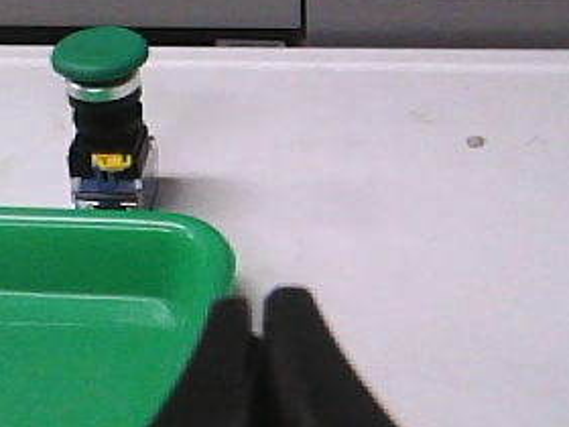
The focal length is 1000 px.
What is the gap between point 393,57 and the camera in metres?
0.534

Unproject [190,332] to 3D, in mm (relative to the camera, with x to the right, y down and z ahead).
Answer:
(-34, 42, 361)

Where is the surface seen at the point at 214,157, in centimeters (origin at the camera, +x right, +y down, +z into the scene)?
(-3.2, -2.6, 46.2)

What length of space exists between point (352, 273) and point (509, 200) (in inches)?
3.27

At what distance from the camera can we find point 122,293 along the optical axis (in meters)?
0.384

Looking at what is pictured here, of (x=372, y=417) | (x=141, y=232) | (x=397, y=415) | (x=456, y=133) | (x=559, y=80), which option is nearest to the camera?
(x=372, y=417)

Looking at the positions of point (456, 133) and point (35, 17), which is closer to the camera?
point (456, 133)

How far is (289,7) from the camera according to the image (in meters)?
0.542

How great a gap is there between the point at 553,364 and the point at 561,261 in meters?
0.057

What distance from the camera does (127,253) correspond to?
1.242 feet

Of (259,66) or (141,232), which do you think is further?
(259,66)

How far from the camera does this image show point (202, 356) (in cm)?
9.9

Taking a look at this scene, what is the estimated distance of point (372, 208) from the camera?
428 mm

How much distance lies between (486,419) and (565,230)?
0.109 meters

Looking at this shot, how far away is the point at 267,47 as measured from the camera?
553 mm

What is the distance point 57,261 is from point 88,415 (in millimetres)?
67

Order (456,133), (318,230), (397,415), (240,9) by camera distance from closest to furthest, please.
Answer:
(397,415) → (318,230) → (456,133) → (240,9)

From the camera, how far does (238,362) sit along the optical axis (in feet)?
0.317

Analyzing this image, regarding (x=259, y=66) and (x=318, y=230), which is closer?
(x=318, y=230)

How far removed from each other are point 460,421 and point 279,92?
0.222 meters

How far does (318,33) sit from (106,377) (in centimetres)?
26.3

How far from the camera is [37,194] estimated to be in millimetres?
441

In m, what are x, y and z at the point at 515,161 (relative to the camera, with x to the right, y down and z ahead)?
(0.103, -0.024, 0.453)
